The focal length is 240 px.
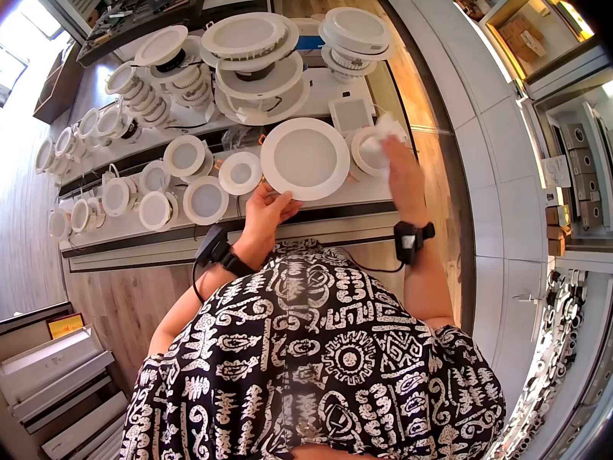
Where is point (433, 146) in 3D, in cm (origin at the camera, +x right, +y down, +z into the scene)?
(91.8, -60.5, 144.4)

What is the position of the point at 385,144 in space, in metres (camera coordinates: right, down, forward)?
(0.144, -0.157, 0.393)

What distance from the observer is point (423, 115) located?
1481mm

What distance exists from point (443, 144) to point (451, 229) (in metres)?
0.625

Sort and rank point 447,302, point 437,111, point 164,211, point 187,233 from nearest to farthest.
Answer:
point 447,302, point 164,211, point 187,233, point 437,111

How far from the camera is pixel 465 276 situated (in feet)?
4.845

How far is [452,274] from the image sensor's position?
148.9cm

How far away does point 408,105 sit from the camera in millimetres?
1473

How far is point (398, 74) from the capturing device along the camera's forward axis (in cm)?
145.7

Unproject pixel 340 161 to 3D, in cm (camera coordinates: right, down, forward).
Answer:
(6.5, -13.0, 43.5)

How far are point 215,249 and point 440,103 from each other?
195.6cm

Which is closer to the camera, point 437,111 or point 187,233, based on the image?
point 187,233

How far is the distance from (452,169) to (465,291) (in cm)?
92.9

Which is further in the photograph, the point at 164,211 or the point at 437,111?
the point at 437,111

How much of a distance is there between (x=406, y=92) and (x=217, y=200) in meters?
1.698

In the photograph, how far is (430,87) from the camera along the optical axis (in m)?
1.449

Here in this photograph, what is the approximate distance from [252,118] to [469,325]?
203.2 cm

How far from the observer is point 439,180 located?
1.444m

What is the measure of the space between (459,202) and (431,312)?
146.8cm

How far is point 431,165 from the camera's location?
144.6 centimetres

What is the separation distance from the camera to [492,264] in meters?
1.253

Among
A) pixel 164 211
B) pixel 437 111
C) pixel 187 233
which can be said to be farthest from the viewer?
pixel 437 111
